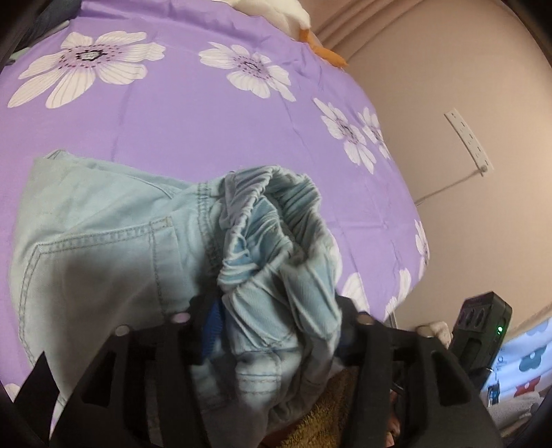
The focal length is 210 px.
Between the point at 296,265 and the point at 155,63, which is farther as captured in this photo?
the point at 155,63

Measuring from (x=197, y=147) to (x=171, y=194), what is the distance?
72 mm

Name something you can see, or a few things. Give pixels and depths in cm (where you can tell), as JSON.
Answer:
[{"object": "bunched elastic waistband", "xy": [272, 241], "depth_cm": 10.8}, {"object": "wall", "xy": [465, 86]}, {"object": "back pocket", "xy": [103, 269], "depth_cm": 9.5}]

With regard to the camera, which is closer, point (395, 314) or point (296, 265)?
point (296, 265)

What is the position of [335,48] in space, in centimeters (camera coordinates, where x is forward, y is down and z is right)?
(112.9, -133.7, 44.0)

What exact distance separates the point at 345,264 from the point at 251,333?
0.626 feet

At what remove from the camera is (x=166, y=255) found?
0.123 meters

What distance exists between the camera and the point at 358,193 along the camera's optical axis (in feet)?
1.197

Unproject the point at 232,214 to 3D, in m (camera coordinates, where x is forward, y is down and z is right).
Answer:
(0.122, -0.006, -0.026)

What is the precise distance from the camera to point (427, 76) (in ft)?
2.651

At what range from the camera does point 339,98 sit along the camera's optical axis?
0.600 metres

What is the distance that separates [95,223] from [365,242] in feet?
1.072

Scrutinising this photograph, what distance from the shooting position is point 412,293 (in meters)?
1.022

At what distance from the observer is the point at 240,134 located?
0.237 meters

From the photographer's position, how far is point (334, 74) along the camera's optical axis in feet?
1.952

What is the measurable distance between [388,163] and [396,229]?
33.1 centimetres

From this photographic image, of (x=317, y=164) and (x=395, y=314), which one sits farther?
(x=395, y=314)

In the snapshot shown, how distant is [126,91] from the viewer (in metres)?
0.153
